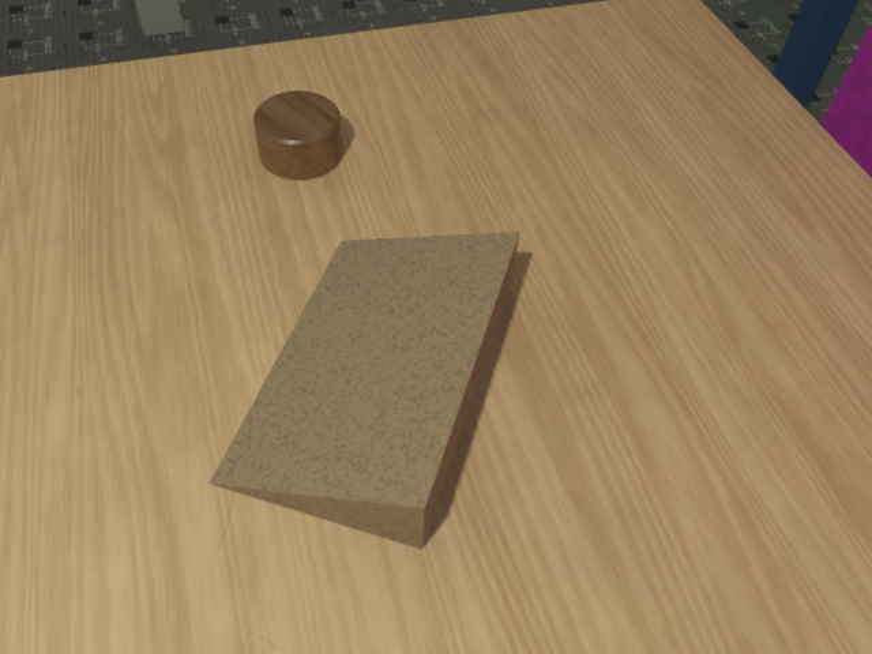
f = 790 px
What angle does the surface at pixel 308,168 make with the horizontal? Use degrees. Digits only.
90
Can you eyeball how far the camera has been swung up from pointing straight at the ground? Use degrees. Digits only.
39
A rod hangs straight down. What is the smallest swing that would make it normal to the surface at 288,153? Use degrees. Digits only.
90
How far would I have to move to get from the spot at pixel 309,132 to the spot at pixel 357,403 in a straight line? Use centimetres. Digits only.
18
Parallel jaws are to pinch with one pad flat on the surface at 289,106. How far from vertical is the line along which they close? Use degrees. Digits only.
0
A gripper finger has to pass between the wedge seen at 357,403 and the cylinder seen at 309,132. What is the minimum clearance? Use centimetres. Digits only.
5
